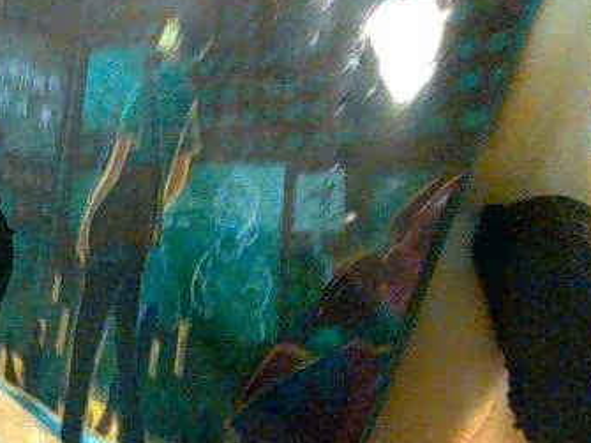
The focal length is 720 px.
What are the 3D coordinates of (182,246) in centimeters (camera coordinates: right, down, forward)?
(-1.7, 0.4, 10.5)

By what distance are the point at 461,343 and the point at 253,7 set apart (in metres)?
0.055

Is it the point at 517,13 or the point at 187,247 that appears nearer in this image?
the point at 517,13

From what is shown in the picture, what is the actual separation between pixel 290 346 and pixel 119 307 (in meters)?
0.031

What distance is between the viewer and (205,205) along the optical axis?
0.334 feet

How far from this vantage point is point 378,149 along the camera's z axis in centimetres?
8.9

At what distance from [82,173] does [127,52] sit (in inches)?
0.86

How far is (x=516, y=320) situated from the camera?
92 millimetres

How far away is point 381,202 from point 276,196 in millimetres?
14

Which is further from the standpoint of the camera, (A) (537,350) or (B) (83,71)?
(B) (83,71)

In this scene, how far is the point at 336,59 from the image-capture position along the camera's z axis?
8.9 centimetres

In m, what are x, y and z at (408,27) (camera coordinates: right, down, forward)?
(0.013, -0.023, 0.085)

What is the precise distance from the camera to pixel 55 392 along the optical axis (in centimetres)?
12.4

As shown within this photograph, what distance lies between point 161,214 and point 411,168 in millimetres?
38

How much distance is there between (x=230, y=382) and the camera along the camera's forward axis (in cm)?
10.2

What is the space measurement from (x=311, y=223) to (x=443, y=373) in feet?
0.103

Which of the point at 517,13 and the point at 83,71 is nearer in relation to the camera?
the point at 517,13

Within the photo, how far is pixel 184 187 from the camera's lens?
0.103 metres

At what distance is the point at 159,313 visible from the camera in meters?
0.108

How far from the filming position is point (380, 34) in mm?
87

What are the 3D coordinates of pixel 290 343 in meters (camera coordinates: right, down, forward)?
(-0.001, 0.016, 0.097)
